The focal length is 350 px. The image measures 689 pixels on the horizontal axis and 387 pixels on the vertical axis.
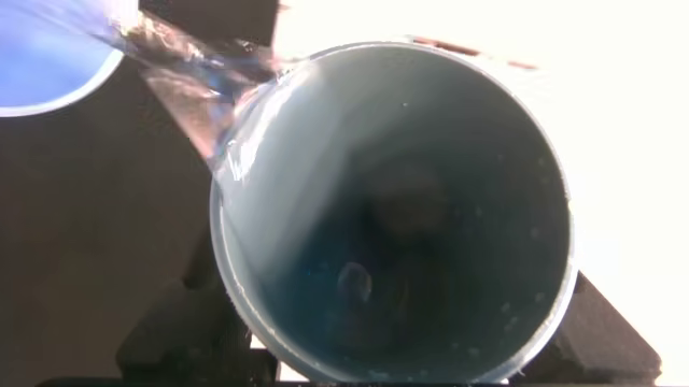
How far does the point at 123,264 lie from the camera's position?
29.0 centimetres

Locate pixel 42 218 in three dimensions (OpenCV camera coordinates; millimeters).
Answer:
(-187, 13, 216)

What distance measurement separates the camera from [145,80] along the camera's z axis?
0.252 m

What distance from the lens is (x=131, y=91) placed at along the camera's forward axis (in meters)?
0.244

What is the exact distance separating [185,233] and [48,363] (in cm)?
14.3

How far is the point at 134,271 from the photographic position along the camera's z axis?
30.4cm

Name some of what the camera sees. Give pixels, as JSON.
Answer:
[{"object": "teal-green cup", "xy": [393, 210]}, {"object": "light blue cup", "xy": [40, 53]}]

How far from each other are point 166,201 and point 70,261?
0.087 meters

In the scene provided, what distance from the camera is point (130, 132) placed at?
0.832 ft

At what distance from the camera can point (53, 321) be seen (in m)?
0.246

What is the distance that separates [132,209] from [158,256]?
6.6 cm

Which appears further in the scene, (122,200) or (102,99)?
(122,200)

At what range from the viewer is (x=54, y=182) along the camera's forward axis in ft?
0.708

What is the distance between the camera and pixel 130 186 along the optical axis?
270 mm

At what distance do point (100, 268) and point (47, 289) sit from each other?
3.8cm

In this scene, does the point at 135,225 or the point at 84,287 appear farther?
the point at 135,225

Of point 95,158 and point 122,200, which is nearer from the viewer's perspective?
point 95,158

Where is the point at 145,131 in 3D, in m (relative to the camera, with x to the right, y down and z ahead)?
(-0.150, -0.050, 0.266)
